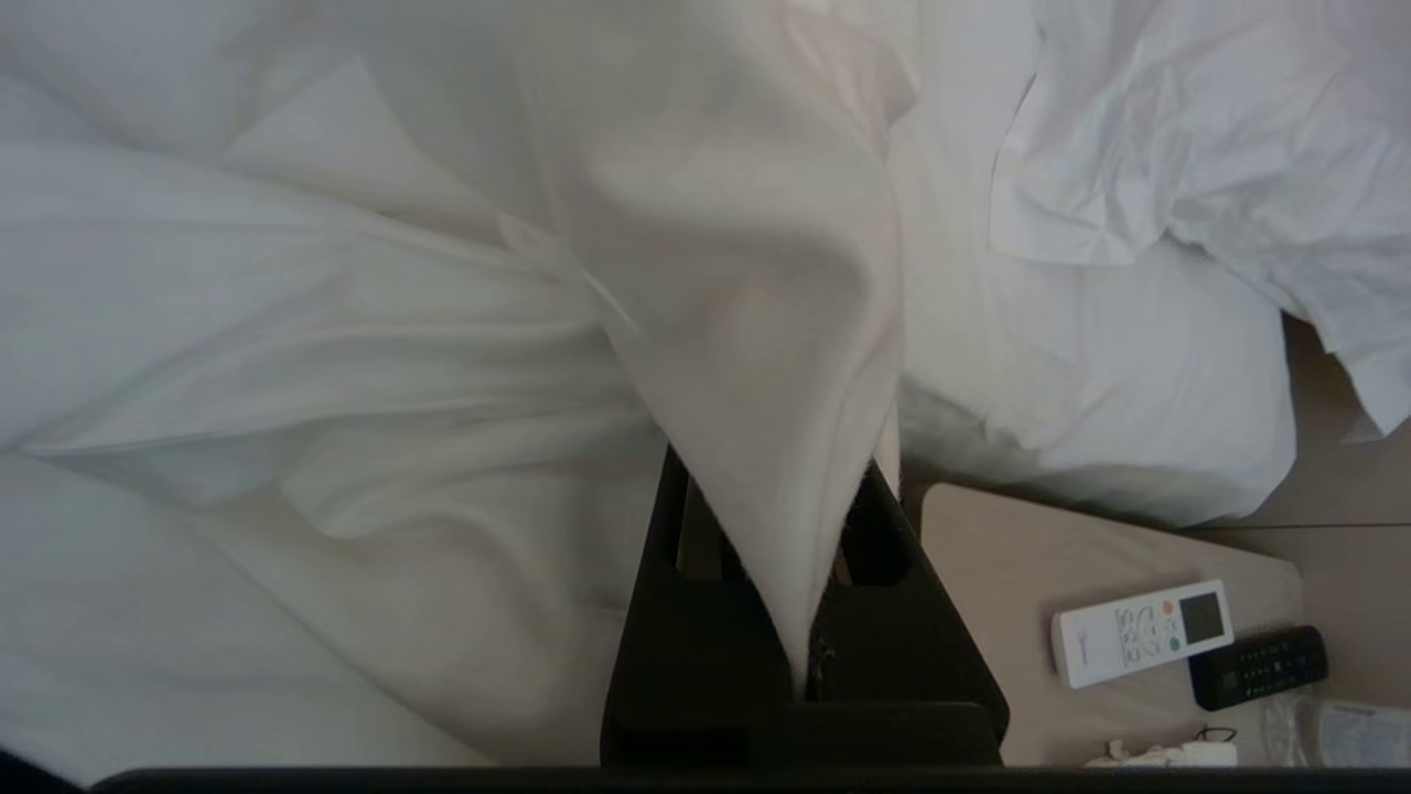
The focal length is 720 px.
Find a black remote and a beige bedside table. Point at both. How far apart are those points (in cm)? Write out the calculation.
Black remote: pixel (1256, 666), depth ≈ 57.8 cm
Beige bedside table: pixel (1014, 553), depth ≈ 49.2 cm
Offset across the image ≈ 26.2 cm
Depth offset = 57.8 - 49.2 = 8.6 cm
Total distance = √(offset across the image² + depth offset²) = √(26.2² + 8.6²) = 27.6 cm
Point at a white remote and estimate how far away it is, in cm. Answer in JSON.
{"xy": [1140, 634], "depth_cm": 51.7}
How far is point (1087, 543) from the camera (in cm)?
52.9
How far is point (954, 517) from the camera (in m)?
0.473
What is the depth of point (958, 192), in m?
0.422
